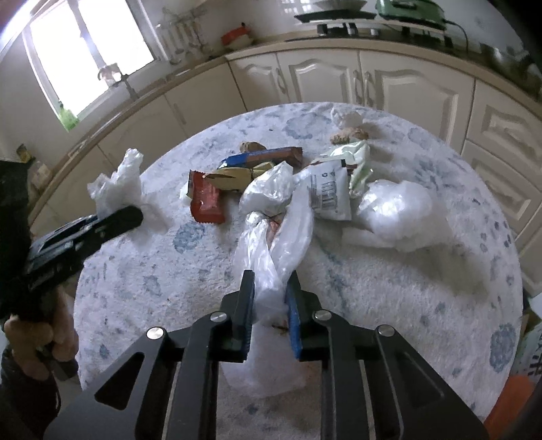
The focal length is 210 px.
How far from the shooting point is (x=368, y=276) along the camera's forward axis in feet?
0.431

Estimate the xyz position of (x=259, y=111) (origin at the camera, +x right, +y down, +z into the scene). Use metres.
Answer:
(-0.012, -0.203, 0.349)

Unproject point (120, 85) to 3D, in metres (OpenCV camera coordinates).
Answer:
(-1.010, -0.947, 0.952)

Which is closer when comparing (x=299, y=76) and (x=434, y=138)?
(x=434, y=138)

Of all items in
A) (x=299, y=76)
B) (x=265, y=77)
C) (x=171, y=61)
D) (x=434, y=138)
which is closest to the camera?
(x=434, y=138)

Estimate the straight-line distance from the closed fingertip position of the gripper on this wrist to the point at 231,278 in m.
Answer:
0.045

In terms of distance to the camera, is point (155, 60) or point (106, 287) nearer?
point (106, 287)

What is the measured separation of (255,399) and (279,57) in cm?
105.7

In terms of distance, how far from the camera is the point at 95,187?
0.434 ft

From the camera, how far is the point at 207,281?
0.545 feet

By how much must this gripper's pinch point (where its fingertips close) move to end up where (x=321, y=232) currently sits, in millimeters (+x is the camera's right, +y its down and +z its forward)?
(43, -28, 35)

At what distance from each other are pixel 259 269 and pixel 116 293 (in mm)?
195

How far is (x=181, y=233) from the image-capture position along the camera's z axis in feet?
0.690

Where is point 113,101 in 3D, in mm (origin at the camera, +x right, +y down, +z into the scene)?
(-1062, -837, 986)

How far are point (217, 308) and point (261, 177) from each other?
10.9 centimetres

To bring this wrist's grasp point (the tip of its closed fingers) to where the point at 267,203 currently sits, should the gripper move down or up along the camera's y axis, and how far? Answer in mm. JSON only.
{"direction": "up", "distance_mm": 49}

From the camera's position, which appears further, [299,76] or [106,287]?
[299,76]

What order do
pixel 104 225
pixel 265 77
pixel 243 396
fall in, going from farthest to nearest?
pixel 265 77 > pixel 104 225 > pixel 243 396

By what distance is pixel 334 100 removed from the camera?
0.729 meters

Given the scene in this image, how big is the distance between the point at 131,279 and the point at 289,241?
0.188m

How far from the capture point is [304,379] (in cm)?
10.2

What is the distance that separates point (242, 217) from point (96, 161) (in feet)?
3.374

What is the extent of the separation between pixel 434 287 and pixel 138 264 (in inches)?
11.06

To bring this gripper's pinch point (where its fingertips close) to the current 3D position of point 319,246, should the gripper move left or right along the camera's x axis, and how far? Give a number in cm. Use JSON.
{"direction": "right", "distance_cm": 4.0}

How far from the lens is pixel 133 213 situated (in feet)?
0.474

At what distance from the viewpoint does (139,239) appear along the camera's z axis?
0.524 feet

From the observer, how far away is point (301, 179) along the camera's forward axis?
174 mm
